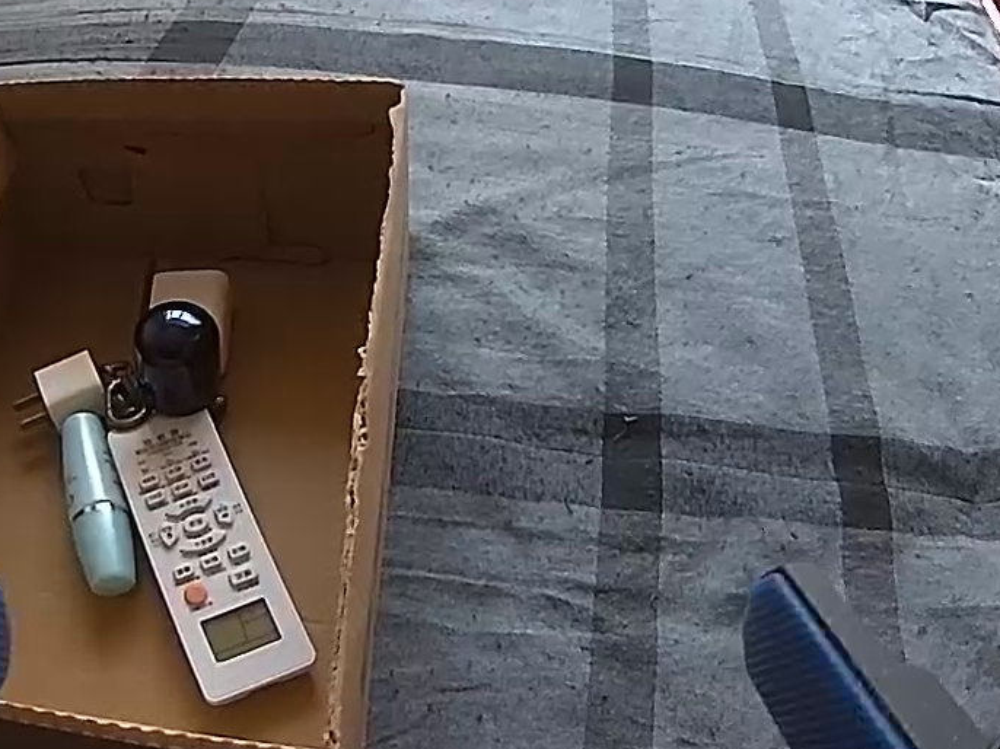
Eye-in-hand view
<question>If the remote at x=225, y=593 were dragged vertically to the bottom of the photo, would the bottom-right quarter contain it? Answer in JSON.</question>
<answer>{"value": "no"}</answer>
<question>Which half of the photo would a careless crop have to discard to lose the remote, right or left? Answer in JSON.</question>
<answer>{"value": "left"}</answer>
